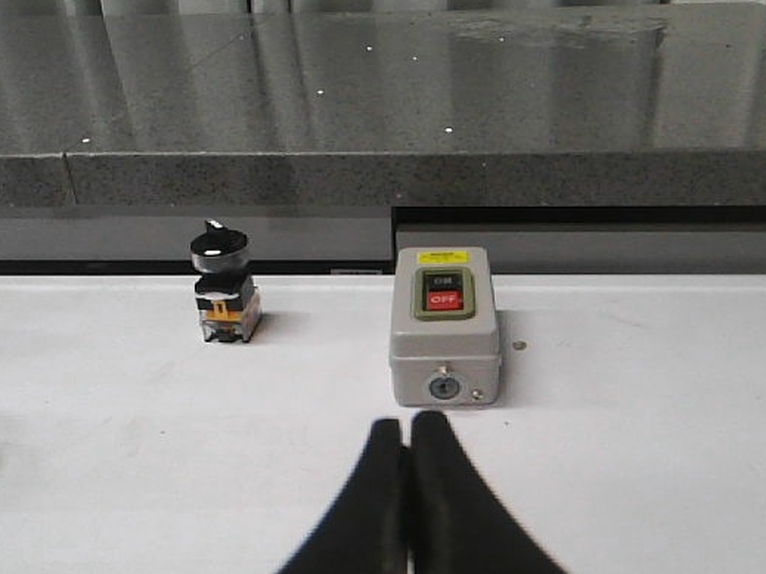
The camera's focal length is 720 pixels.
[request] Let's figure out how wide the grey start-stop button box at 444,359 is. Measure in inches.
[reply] 2.2in
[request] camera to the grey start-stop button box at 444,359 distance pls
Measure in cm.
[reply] 37.7cm
